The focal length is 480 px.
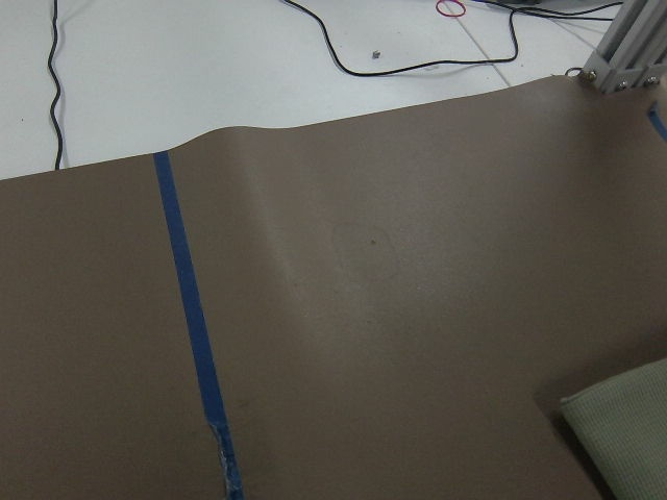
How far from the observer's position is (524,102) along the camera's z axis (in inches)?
16.13

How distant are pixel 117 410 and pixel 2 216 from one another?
15.6 centimetres

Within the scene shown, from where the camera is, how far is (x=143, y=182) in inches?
13.14

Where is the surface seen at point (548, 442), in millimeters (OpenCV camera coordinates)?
(116, 102, 262)

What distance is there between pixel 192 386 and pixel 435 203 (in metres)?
0.201

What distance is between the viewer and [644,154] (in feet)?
1.275

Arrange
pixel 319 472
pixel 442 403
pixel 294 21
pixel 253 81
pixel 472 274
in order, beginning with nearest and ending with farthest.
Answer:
pixel 319 472 < pixel 442 403 < pixel 472 274 < pixel 253 81 < pixel 294 21

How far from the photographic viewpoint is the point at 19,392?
0.254 metres

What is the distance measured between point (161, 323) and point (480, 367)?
0.187 meters

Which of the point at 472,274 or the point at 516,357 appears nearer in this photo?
the point at 516,357

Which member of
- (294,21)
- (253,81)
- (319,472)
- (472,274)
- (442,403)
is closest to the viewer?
(319,472)

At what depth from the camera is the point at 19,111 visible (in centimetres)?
50.1

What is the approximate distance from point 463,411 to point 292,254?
13.8 centimetres

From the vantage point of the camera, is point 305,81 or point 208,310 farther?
point 305,81

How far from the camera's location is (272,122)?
52.7 centimetres

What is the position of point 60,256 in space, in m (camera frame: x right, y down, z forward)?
(-0.168, 0.002, 0.299)

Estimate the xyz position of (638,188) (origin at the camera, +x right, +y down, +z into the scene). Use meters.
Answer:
(0.232, -0.049, 0.368)

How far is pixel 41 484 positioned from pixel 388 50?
568 mm

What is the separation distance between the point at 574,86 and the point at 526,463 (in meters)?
0.326

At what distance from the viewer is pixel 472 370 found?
28.0cm

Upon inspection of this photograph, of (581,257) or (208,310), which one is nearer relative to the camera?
(208,310)

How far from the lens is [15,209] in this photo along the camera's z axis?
31.4 centimetres

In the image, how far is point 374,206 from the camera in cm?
33.9
